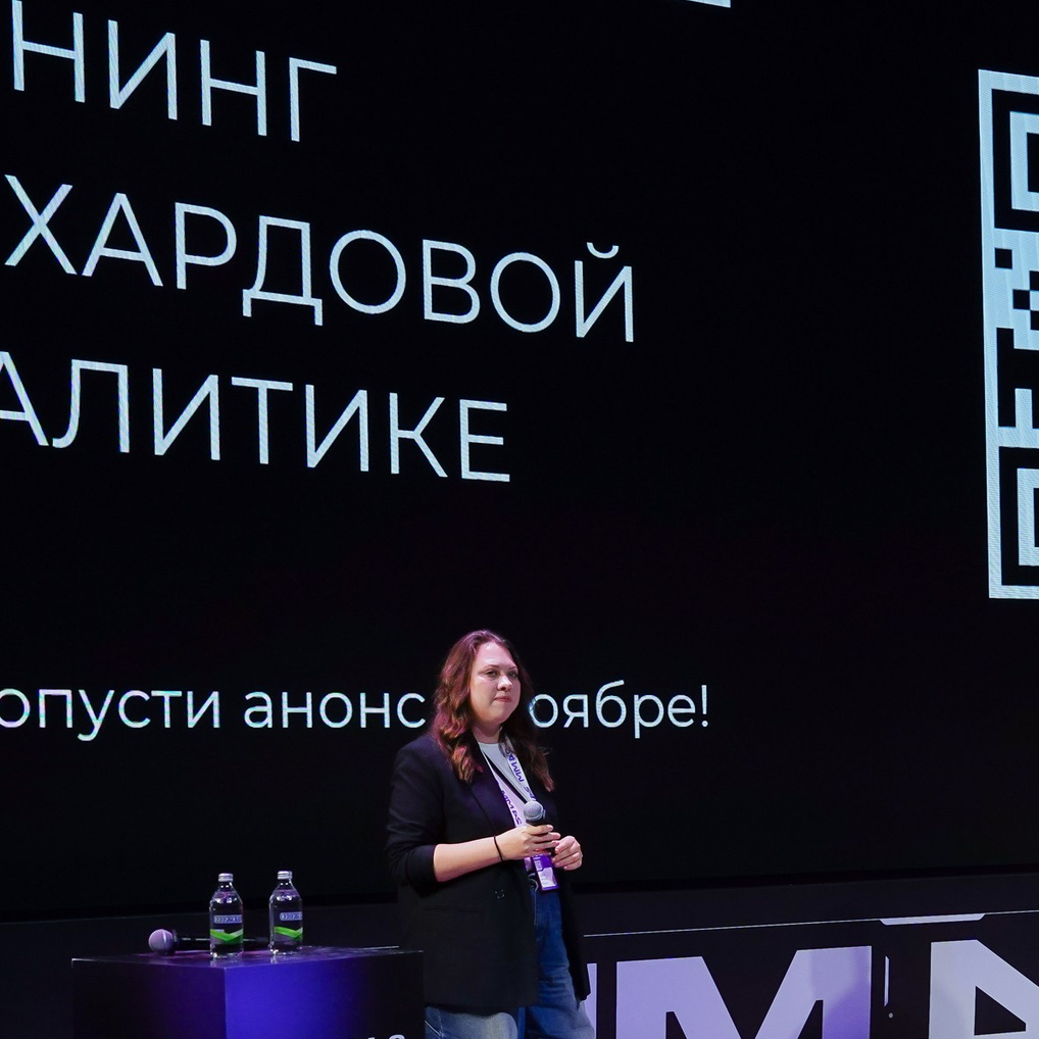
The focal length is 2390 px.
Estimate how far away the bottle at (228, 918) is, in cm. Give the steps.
Opposite edges: (223, 872), (227, 954)
Actual size ≈ 16.3 cm
Size in pixels = √((227 − 223)² + (954 − 872)²) = 82 px
Depth = focal length × actual size ÷ size in pixels = 2390 × 16.3 ÷ 82 = 475.1 cm
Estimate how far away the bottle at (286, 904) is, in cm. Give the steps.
Opposite edges: (283, 868), (287, 950)
Actual size ≈ 16.5 cm
Size in pixels = √((287 − 283)² + (950 − 868)²) = 82 px
Depth = focal length × actual size ÷ size in pixels = 2390 × 16.5 ÷ 82 = 480.9 cm
